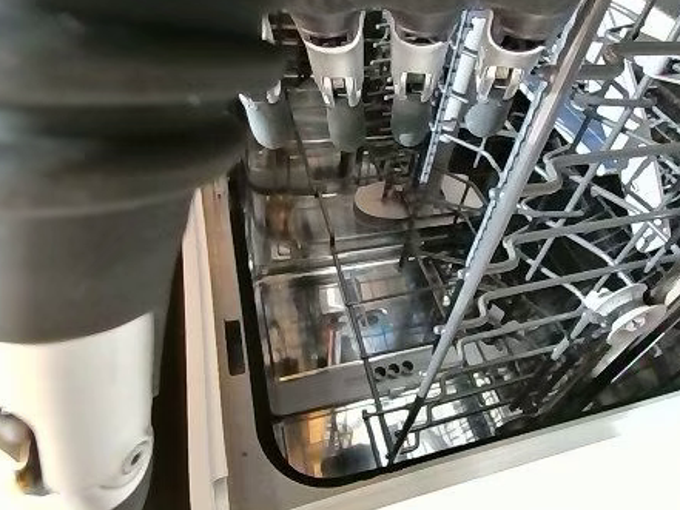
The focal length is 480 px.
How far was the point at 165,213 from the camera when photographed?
0.062 meters

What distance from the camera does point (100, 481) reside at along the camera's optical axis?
0.260ft

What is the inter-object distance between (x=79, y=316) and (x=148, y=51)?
0.110 ft

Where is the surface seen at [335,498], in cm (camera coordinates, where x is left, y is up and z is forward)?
(0.2, -9.9, 19.5)

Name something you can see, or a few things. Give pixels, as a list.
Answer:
- dishwasher (350, 327)

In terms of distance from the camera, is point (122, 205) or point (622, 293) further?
point (622, 293)

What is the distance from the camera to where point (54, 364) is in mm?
65

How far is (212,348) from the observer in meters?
0.220

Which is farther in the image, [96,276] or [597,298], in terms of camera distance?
[597,298]

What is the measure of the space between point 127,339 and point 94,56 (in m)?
0.038

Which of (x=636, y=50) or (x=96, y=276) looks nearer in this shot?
(x=96, y=276)

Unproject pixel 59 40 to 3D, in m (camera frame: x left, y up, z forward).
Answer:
(0.025, 0.019, 0.046)

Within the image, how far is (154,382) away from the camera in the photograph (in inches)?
3.21

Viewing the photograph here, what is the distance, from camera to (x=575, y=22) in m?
0.105

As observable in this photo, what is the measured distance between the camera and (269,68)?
0.063 metres

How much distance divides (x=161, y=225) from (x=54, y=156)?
1.5 cm

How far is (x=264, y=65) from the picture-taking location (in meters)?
0.062

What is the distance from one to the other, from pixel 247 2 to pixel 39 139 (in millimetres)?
26
